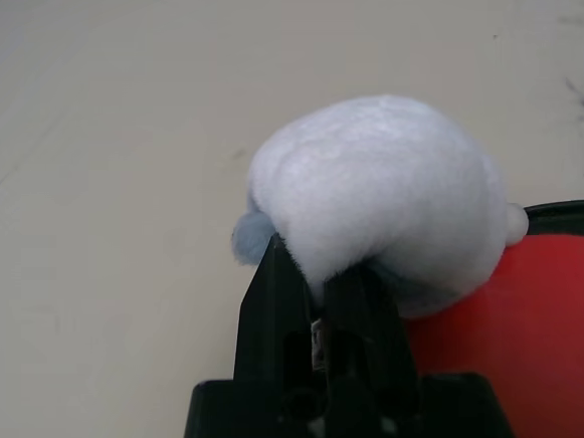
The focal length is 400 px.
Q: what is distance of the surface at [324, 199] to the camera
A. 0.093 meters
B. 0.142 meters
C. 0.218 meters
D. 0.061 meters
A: A
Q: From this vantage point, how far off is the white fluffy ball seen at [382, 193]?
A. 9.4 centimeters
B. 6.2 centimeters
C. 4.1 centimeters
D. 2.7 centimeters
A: A
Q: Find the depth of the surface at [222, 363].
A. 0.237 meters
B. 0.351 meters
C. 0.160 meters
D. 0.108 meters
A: C
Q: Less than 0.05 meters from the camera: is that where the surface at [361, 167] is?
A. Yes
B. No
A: B
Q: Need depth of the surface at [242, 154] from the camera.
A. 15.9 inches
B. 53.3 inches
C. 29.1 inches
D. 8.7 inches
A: D
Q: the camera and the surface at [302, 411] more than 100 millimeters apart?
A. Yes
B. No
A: B
